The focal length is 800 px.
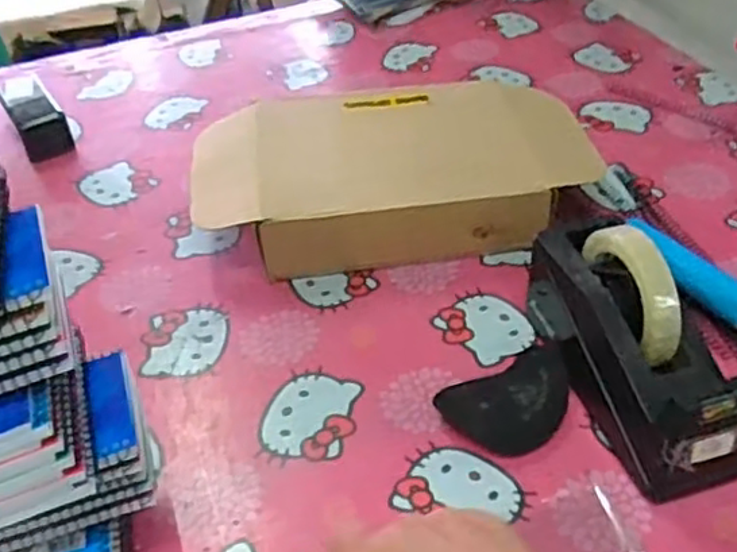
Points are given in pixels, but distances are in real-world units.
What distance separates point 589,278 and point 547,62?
0.550 metres

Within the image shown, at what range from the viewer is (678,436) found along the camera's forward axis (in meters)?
0.514

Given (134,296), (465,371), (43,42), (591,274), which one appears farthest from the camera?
(43,42)

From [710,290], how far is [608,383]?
155mm

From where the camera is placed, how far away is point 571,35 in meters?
1.087

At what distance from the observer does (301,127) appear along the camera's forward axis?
31.09 inches

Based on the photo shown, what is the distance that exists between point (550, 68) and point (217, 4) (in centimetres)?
141.0

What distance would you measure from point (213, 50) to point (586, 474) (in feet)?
2.657

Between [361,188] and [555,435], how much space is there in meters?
0.284

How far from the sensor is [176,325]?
711mm

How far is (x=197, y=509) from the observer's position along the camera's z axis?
0.566 meters

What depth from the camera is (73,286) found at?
2.472 ft

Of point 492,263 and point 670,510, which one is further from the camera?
point 492,263

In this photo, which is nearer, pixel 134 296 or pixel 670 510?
pixel 670 510

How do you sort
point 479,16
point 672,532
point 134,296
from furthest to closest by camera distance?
point 479,16, point 134,296, point 672,532

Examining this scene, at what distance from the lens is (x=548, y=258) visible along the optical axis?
620 millimetres

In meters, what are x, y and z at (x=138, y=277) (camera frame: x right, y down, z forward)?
(-0.217, 0.001, 0.758)

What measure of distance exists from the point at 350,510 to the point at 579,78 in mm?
672

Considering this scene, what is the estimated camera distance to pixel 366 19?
115.3cm

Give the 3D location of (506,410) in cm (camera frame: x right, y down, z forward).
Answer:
(10.1, 9.9, 58.6)

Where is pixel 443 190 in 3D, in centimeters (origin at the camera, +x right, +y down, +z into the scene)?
(6.9, -7.8, 73.3)

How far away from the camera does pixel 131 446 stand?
0.473 metres
